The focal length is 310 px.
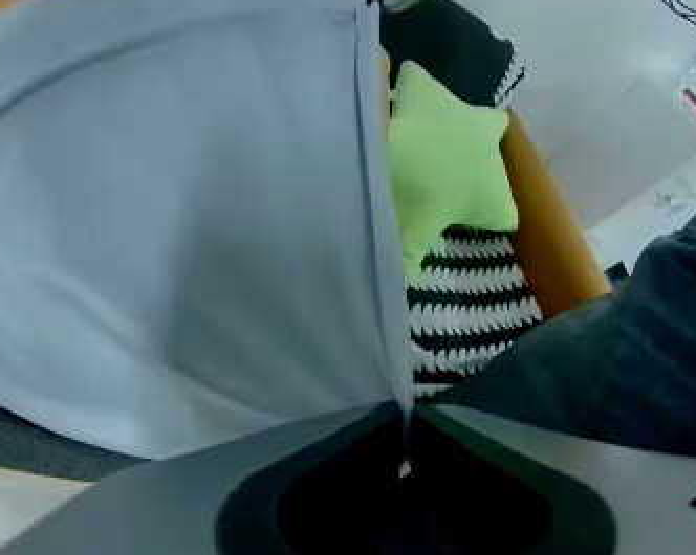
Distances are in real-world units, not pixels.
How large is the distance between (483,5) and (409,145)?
37.1 centimetres

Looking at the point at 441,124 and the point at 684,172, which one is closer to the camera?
the point at 441,124

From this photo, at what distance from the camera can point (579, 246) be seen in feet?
1.44

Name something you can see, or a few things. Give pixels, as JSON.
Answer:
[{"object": "fabric", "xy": [131, 210]}]

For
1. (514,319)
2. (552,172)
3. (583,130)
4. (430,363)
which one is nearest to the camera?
(430,363)

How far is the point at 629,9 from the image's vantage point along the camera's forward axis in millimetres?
383

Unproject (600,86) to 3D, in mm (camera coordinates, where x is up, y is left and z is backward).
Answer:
(503, -654, -579)

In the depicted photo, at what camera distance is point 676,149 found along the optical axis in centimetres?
46.9

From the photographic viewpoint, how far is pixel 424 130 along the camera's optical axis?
0.43m

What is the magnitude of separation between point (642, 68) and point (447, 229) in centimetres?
76.3

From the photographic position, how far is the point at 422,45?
0.46 meters

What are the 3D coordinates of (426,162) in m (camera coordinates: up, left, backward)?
(0.163, -0.109, -0.417)

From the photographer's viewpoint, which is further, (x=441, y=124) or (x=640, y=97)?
(x=640, y=97)

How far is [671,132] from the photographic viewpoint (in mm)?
472

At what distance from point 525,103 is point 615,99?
0.30 meters

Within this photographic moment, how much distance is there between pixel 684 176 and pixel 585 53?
0.42 metres

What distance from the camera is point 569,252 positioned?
437 mm

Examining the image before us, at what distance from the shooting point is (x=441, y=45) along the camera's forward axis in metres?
0.47
